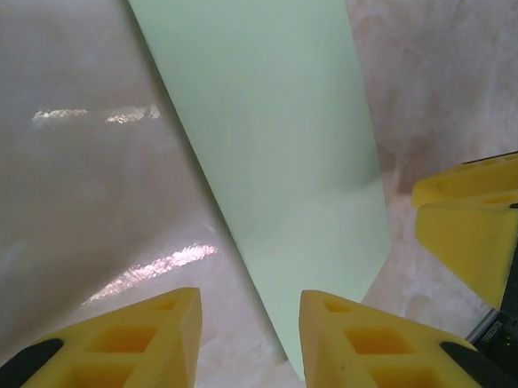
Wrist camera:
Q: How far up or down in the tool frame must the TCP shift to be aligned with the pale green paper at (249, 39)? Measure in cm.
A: Up: 6.2 cm.
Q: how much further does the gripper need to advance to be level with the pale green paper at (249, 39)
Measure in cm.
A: 6.1 cm.
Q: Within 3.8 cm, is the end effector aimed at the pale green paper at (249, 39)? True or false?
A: False.
